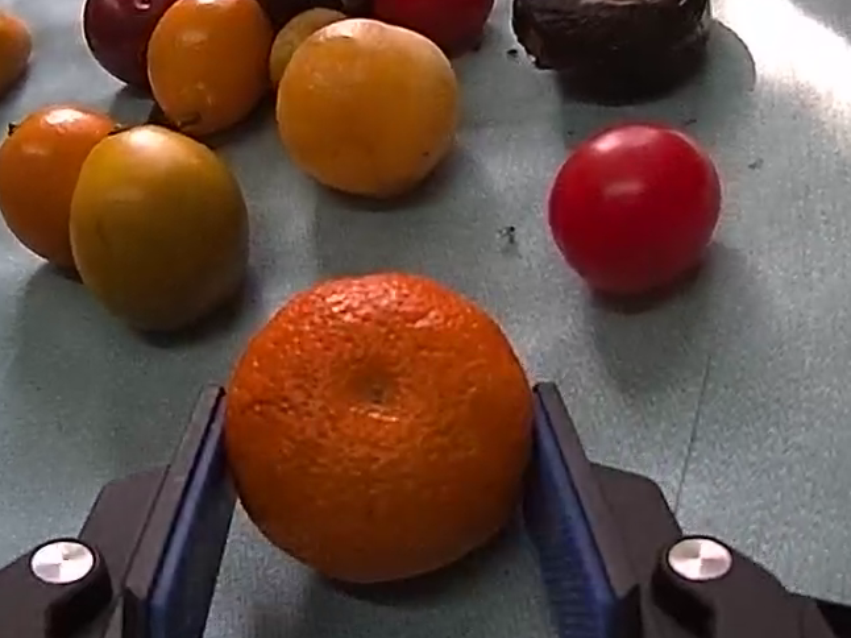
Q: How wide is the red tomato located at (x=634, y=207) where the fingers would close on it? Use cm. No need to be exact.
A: 3 cm
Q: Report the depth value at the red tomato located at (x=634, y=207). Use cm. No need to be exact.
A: 13 cm
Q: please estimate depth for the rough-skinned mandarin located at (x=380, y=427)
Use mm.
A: 99 mm
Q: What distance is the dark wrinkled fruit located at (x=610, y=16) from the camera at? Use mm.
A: 167 mm
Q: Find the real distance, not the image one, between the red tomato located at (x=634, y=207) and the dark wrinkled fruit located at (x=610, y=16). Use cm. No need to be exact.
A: 6 cm
